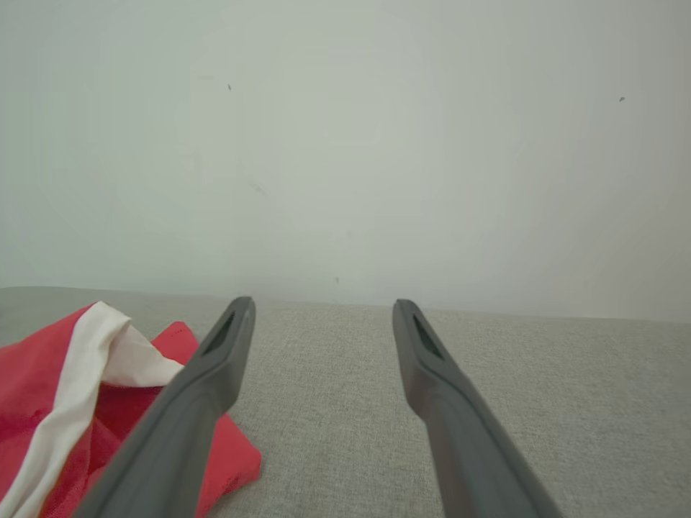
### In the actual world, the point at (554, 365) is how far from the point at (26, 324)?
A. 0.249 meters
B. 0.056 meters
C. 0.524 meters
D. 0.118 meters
C

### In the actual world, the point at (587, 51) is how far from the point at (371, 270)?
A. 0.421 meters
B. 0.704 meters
A

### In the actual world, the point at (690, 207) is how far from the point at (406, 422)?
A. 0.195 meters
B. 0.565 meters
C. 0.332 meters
B

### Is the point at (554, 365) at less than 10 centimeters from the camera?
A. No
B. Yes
A

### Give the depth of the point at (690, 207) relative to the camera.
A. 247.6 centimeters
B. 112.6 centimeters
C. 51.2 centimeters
C

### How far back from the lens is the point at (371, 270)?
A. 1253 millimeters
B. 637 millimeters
B

